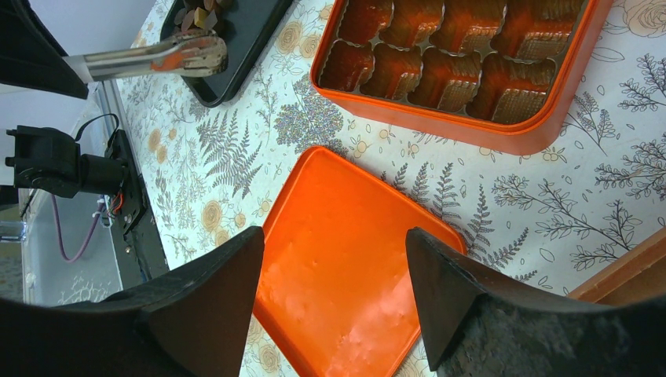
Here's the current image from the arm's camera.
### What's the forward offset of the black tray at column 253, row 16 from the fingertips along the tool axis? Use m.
0.380 m

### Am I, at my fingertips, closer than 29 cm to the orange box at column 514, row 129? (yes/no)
yes

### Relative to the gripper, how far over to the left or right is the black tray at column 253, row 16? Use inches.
left: 4.3 in

